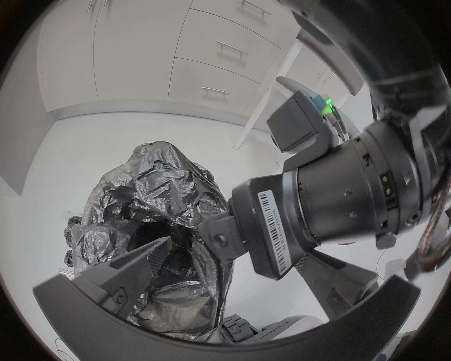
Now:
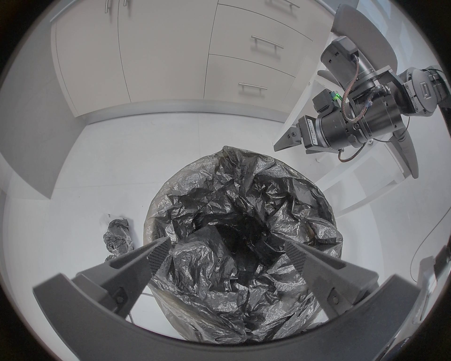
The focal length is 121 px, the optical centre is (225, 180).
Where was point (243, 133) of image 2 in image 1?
[204, 136]
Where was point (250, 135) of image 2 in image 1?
[211, 137]
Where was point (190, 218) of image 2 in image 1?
[118, 209]
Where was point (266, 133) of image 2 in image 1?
[228, 136]
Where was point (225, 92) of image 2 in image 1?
[189, 95]
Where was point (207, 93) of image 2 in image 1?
[171, 95]
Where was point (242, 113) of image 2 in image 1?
[207, 116]
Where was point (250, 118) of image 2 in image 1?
[214, 121]
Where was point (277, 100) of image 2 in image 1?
[241, 105]
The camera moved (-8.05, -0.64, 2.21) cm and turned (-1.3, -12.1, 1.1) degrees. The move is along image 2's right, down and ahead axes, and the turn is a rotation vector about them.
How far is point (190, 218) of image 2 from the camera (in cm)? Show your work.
In image 1: (118, 209)
Lens distortion: too large to triangulate
Depth by eye ≈ 15.7 cm
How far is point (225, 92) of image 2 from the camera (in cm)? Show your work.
In image 1: (189, 95)
Lens distortion: too large to triangulate
Depth by eye ≈ 52.6 cm
